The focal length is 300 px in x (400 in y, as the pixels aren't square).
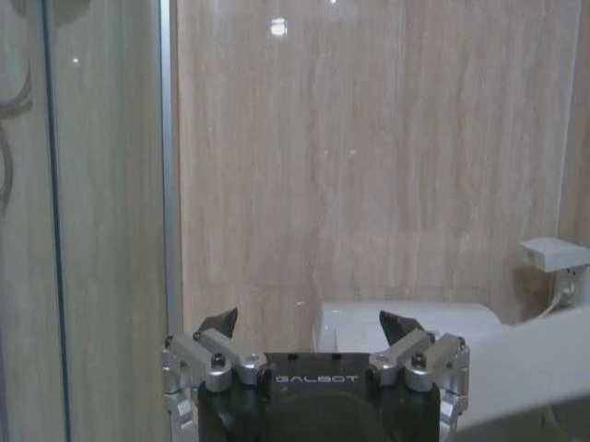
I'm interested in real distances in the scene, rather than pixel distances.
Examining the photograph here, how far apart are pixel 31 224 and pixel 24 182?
8.5cm

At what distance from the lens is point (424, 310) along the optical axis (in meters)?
0.695

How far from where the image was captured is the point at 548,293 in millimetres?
828

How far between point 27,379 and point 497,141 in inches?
50.44

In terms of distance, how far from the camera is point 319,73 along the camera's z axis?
0.770 metres

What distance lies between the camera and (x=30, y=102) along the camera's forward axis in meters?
0.741

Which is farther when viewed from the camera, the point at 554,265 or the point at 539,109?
the point at 539,109

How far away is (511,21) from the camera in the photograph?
2.510 feet

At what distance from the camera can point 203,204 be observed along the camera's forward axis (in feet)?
2.612

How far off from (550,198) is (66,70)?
1.290m

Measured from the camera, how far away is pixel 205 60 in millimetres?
769

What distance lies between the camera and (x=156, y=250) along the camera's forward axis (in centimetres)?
74.4

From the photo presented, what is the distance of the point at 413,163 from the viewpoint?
2.591 feet

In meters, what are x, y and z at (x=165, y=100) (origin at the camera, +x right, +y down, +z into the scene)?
(-0.335, -0.231, 0.736)

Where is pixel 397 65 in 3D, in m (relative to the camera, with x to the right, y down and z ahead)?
(0.255, -0.310, 0.769)

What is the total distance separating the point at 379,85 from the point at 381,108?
0.146 ft

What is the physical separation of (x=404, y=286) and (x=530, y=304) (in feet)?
1.195

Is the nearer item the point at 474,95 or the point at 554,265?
the point at 554,265

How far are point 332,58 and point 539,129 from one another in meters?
0.574

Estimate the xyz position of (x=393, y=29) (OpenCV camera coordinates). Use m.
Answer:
(0.242, -0.377, 0.763)
